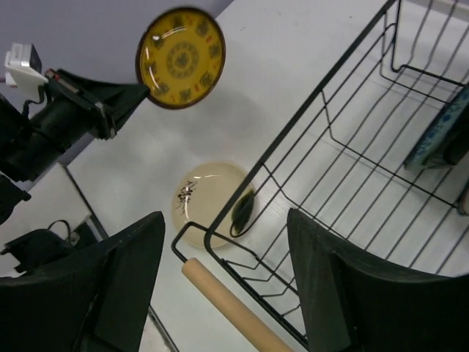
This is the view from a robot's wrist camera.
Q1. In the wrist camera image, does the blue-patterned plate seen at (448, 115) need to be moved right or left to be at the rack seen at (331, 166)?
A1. Left

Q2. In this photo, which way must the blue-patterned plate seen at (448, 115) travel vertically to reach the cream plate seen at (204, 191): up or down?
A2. Down

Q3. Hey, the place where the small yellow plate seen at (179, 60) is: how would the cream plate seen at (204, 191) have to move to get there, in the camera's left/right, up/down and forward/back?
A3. 2.8 centimetres left, 19.9 centimetres up, 8.2 centimetres back

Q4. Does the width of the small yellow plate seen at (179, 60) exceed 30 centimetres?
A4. No

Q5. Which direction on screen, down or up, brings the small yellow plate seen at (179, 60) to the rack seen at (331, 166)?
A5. Down

